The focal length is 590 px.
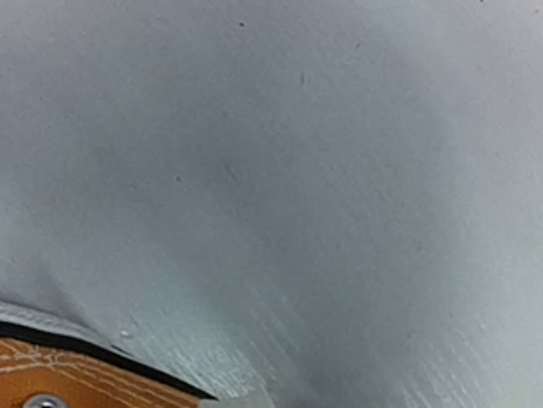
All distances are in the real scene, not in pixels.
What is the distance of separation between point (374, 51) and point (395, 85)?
0.015 m

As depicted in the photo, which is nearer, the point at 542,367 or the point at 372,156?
the point at 372,156

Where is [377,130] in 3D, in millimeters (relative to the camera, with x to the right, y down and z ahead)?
(36, -25, 198)

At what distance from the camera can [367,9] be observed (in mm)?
208

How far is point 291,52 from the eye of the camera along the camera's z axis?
18.9cm

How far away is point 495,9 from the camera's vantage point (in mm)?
244

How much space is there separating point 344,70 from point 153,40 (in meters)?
0.066

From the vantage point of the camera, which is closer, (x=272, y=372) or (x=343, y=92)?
(x=272, y=372)

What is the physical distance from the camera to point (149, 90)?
0.539 ft

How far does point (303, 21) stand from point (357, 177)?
0.056 meters

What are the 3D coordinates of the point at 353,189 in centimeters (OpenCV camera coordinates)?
(2.6, -0.5, 18.9)

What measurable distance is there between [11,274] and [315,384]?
9.2 centimetres

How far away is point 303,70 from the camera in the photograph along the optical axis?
18.9 centimetres

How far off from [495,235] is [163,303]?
0.431 feet

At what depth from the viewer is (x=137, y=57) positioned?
16.4 centimetres

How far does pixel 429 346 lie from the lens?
7.52 inches

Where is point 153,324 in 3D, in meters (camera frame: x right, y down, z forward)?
(-0.032, 0.031, 0.152)

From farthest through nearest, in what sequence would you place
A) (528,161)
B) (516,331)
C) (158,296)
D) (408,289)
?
(528,161) > (516,331) > (408,289) > (158,296)

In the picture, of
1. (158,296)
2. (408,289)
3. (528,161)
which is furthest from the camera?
(528,161)

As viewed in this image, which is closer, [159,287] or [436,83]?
[159,287]

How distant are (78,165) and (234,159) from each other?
0.045 m

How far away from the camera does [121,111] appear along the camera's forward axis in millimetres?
159

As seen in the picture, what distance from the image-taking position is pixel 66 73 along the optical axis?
0.154 metres
